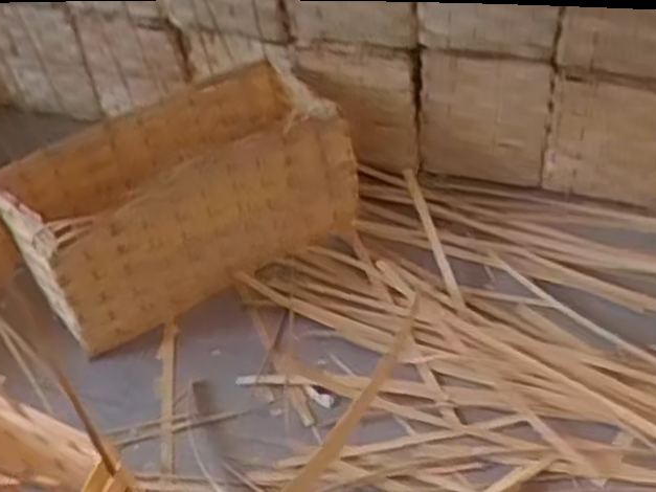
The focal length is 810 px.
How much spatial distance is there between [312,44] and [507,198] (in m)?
0.410

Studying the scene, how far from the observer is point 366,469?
3.059 feet

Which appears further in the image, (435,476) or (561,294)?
(561,294)

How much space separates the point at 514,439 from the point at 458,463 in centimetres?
7.0

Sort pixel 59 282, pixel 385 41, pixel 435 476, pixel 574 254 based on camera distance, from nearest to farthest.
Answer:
pixel 435 476 → pixel 59 282 → pixel 574 254 → pixel 385 41

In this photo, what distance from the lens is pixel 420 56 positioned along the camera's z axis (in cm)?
136.4

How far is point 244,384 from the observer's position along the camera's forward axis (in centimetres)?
104.7

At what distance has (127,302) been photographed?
109.1cm

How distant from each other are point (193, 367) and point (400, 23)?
2.078 feet

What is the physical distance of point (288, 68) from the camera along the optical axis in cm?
134.4

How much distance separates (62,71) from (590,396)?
103.1cm

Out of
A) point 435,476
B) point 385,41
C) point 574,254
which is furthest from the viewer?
point 385,41

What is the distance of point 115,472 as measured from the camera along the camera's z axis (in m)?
0.449

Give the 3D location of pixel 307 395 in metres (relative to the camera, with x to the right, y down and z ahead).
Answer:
(-0.026, 0.186, 1.019)

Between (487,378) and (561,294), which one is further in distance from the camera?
(561,294)

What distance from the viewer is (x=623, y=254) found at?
109.6 centimetres

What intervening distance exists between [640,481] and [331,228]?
1.844ft

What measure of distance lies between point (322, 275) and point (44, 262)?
1.218 ft

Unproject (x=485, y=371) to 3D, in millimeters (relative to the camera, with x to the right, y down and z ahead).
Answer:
(196, 155, 1003)

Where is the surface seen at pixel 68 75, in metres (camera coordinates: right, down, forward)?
(-0.449, -0.294, 1.428)

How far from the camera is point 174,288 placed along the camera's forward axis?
1.126 meters

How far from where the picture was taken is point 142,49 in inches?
47.09

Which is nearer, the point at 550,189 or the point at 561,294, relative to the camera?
the point at 561,294
